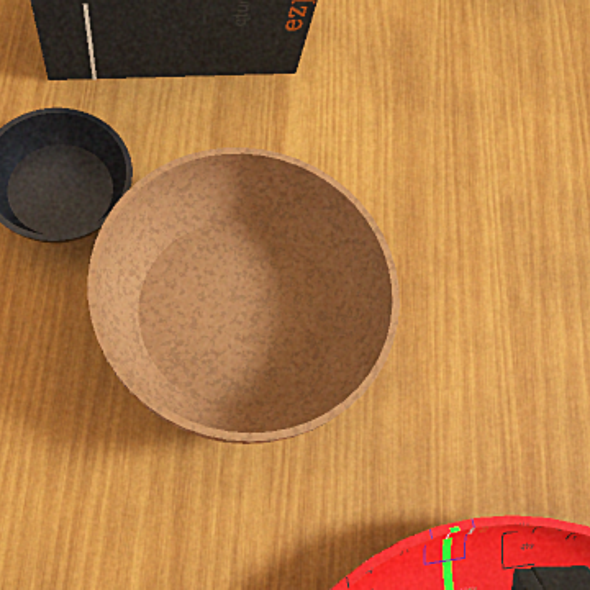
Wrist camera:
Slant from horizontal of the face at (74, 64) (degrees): 90
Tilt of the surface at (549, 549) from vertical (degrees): 56
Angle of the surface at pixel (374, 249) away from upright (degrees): 7
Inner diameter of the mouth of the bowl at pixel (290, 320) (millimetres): 93
